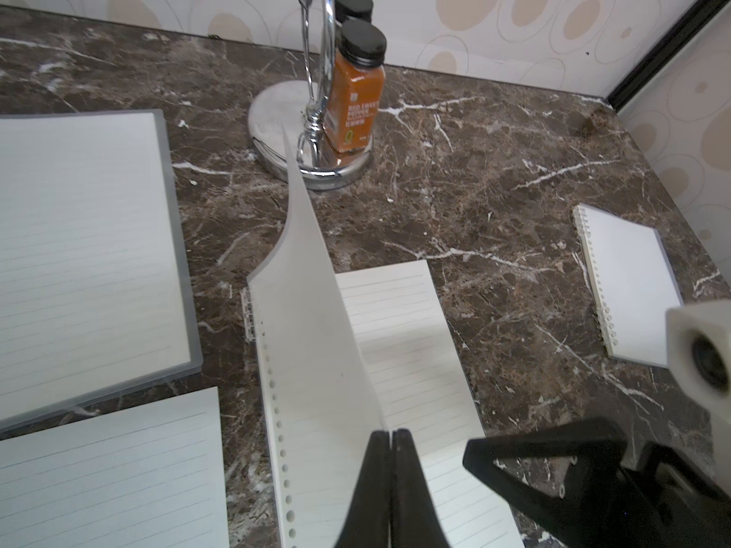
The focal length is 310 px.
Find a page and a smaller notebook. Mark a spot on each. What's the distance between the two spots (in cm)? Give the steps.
Page: at (115, 480), depth ≈ 20.2 cm
Smaller notebook: at (633, 282), depth ≈ 41.5 cm
Gap in the image plane ≈ 52.7 cm
Depth gap = 41.5 − 20.2 = 21.3 cm
Total distance = √(gap in the image plane² + depth gap²) = √(52.7² + 21.3²) = 56.8 cm
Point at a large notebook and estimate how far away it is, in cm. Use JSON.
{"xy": [76, 320], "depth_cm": 23.1}
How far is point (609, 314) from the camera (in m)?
0.378
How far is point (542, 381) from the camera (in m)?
0.322
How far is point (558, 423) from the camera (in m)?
0.308
